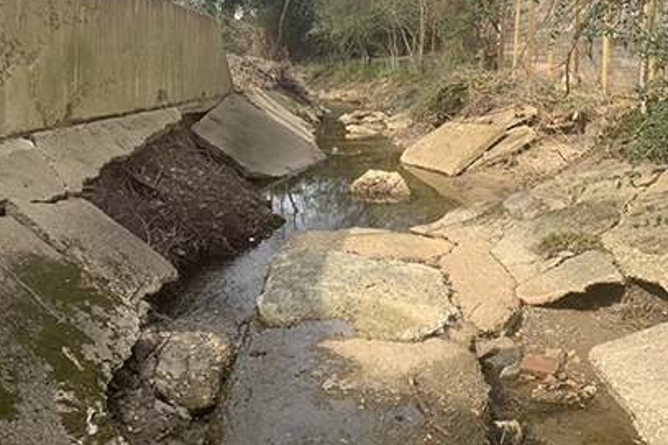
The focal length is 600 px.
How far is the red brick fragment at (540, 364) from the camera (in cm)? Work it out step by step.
Edge pixels: (520, 363), (558, 370)
Real span ≈ 21.0 cm
Span in pixels = √((558 − 520)² + (370 − 363)²) = 39 px
Depth = focal length × real span ÷ span in pixels = 600 × 21.0 ÷ 39 = 323.1 cm
